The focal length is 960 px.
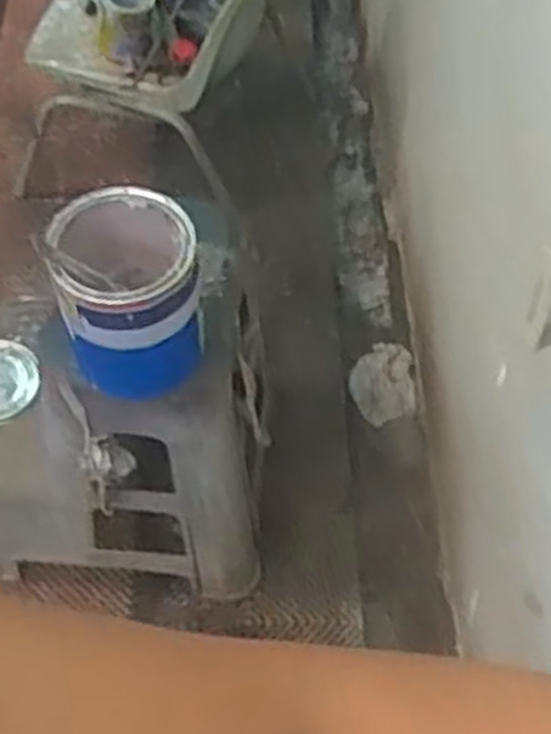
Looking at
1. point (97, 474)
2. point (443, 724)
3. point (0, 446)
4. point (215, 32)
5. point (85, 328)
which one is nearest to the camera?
point (443, 724)

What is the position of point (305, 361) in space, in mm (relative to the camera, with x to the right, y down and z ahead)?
(65, -11, 2011)

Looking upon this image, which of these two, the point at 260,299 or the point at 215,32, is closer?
the point at 215,32

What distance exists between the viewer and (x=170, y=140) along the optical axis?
2.16m

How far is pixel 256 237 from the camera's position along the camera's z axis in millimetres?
2128

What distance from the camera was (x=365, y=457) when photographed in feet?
6.65

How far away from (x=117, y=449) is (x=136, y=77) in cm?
86.6

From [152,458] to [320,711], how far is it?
1.05 meters

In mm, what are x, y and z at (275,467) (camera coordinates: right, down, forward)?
(1, 215, 2046)

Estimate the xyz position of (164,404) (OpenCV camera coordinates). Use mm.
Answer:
(-138, 47, 1204)

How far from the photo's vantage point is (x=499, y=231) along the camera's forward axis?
6.174ft

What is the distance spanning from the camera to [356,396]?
213.4cm

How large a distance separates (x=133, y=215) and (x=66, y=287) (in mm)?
164

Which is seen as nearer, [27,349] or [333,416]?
[27,349]

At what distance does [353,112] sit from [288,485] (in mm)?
1174

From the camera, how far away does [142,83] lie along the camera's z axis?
1866mm

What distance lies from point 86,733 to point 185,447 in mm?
998

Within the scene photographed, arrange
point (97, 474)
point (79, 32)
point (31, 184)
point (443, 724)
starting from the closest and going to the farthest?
1. point (443, 724)
2. point (97, 474)
3. point (79, 32)
4. point (31, 184)

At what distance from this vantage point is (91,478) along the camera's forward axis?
137.5cm

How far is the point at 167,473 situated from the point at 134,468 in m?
0.05

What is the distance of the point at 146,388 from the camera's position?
1214 mm

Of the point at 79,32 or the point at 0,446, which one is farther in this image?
the point at 79,32

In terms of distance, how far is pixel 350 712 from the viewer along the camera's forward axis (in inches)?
12.71
